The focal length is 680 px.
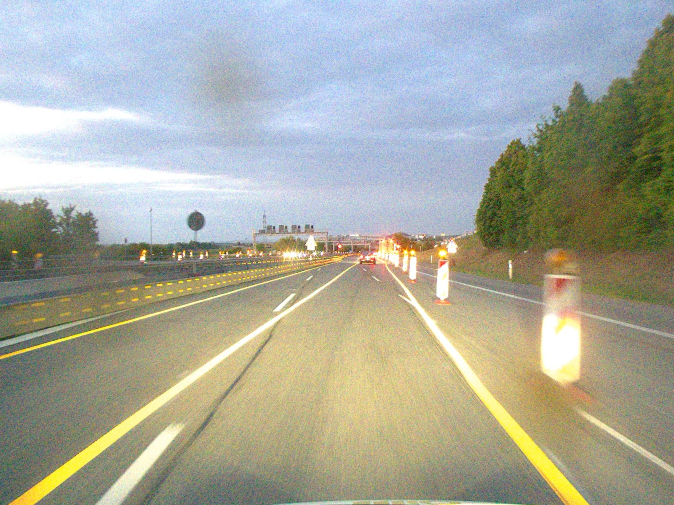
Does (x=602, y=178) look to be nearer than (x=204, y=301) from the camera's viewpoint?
No

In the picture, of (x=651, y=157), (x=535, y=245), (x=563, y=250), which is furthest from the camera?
(x=535, y=245)

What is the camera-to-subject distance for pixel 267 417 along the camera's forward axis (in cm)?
648

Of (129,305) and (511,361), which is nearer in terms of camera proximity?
(511,361)

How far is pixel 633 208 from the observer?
33.5 meters

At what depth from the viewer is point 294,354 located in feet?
33.0

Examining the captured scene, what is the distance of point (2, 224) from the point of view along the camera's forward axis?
2708 inches

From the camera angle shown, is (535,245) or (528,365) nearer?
(528,365)

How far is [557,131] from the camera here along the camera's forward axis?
49.3 metres

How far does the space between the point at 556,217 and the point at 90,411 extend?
41981 mm

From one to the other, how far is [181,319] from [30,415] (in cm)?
866

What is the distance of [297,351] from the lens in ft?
33.8

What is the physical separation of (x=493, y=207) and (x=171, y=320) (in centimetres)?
5053

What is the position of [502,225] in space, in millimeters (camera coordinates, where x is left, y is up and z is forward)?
(-14226, 2198, 57834)

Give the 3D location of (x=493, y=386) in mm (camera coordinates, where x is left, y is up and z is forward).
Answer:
(-1780, -1445, 7644)

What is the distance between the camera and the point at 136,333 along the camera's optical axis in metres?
12.4

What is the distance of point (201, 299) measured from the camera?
2059cm

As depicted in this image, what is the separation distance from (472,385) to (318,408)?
1.99 metres

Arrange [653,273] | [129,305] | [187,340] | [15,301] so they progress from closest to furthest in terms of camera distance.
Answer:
1. [187,340]
2. [15,301]
3. [129,305]
4. [653,273]

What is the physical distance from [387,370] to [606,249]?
3154 cm

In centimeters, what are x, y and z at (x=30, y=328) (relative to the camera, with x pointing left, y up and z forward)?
(550, -130, 1253)

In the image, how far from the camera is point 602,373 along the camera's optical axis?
8508 millimetres

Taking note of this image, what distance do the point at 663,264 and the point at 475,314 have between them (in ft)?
54.8
